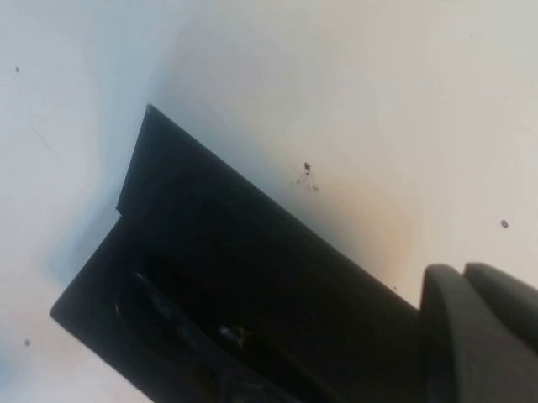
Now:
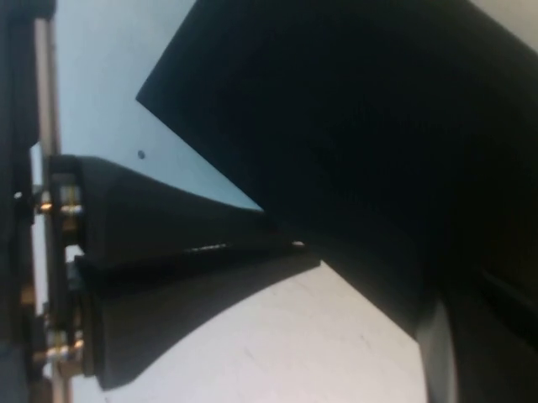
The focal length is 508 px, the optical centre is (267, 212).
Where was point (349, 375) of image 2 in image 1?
out of view
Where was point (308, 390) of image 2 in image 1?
out of view
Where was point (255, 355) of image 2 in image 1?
out of view
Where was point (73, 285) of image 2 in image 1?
out of view
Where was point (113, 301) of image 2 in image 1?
out of view
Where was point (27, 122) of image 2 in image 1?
out of view
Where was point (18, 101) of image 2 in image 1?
out of view
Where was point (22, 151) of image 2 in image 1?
out of view
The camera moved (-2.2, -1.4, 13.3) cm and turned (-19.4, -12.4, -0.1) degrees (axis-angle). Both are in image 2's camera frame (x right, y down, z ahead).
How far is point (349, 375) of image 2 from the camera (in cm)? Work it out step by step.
Match in image 1: out of view, so can't triangulate
Depth by eye ≈ 19.6 cm
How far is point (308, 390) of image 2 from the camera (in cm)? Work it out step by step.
Match in image 1: out of view, so can't triangulate
Depth by eye ≈ 20.4 cm
